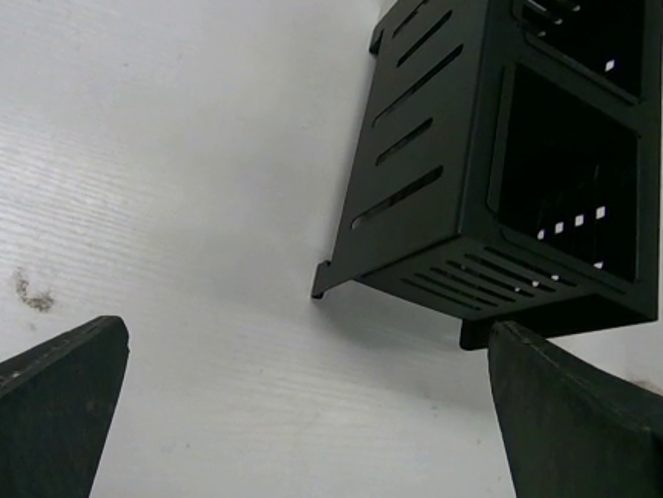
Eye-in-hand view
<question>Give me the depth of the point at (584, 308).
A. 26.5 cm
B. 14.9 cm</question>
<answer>A</answer>
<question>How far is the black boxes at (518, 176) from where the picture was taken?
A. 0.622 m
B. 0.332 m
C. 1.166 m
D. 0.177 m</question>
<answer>B</answer>
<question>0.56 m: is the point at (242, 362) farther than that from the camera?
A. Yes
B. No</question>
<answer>B</answer>
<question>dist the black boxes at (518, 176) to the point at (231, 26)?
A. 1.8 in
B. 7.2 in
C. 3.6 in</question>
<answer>B</answer>
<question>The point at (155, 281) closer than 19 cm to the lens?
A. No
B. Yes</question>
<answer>A</answer>
